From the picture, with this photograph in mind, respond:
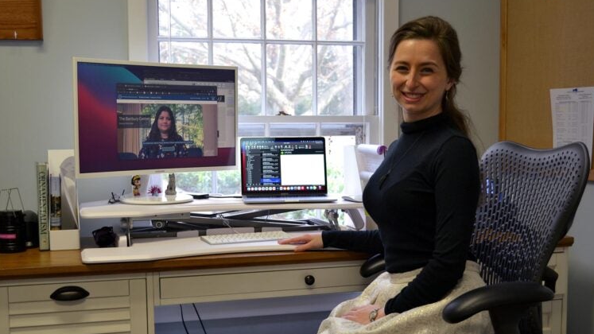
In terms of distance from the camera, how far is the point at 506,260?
1.59m

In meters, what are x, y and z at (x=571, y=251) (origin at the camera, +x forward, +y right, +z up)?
(2.55, 1.15, -0.36)

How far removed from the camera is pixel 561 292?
2135 mm

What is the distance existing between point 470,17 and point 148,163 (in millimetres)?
1578

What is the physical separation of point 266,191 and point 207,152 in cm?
26

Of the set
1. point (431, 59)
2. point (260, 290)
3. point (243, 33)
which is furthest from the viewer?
point (243, 33)

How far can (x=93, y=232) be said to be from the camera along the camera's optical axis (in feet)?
7.02

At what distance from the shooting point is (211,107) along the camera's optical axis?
7.46 feet

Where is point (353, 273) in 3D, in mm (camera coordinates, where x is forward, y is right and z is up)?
(2015, 186, -353)

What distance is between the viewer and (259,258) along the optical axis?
1.91m

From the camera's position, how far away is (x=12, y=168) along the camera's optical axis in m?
2.35

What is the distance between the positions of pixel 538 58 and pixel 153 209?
1.72 metres

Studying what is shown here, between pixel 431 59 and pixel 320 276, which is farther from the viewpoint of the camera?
pixel 320 276

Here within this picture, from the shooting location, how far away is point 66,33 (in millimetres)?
2368

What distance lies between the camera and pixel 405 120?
1.70 m

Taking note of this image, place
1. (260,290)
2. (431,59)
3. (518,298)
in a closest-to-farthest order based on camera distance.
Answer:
(518,298), (431,59), (260,290)

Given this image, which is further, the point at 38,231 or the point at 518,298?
the point at 38,231

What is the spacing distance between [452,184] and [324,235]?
0.66 meters

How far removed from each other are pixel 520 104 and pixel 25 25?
6.72 ft

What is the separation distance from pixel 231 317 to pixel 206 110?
0.89 m

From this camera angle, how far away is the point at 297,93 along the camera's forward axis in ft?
8.70

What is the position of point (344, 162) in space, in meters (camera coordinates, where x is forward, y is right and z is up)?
(2.53, 0.20, 0.02)

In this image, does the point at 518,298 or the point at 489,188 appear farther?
the point at 489,188
